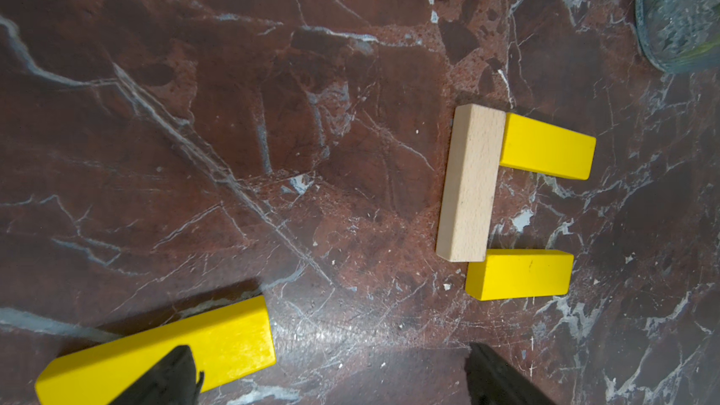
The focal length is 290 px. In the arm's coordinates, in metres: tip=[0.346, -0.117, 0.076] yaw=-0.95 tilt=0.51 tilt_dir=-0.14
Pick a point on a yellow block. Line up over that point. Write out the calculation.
Yellow block: pixel (228, 336)
Going straight down, the gripper lands at: (287, 284)
Error right in the picture ≈ -0.032 m
Error up in the picture ≈ -0.013 m
Picture right, in the arm's axes = (cos(yaw), sin(yaw)) = (cos(-0.95), sin(-0.95)) = (0.582, -0.813)
Picture up, in the arm's axes = (-sin(yaw), cos(yaw)) = (0.813, 0.582)
Move = error right · picture right + error up · picture up = -0.032 · (0.582, -0.813) + (-0.013) · (0.813, 0.582) = (-0.029, 0.018) m
New position = tip + move = (0.346, -0.117) + (-0.029, 0.018) = (0.317, -0.099) m
Length of the move = √((-0.029)² + 0.018²) = 0.034 m
Lined up already (within 0.02 m)? 0.034 ≥ 0.02, so no
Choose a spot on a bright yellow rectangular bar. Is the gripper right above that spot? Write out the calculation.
Bright yellow rectangular bar: pixel (545, 149)
Going straight down, the gripper lands at: (287, 284)
Error right in the picture ≈ 0.173 m
Error up in the picture ≈ 0.070 m
Picture right, in the arm's axes = (cos(yaw), sin(yaw)) = (cos(-0.95), sin(-0.95)) = (0.582, -0.813)
Picture up, in the arm's axes = (-sin(yaw), cos(yaw)) = (0.813, 0.582)
Move = error right · picture right + error up · picture up = 0.173 · (0.582, -0.813) + 0.070 · (0.813, 0.582) = (0.158, -0.100) m
New position = tip + move = (0.346, -0.117) + (0.158, -0.100) = (0.504, -0.217) m
Length of the move = √(0.158² + (-0.100)²) = 0.187 m
Lined up (within 0.02 m)? 0.187 ≥ 0.02, so no
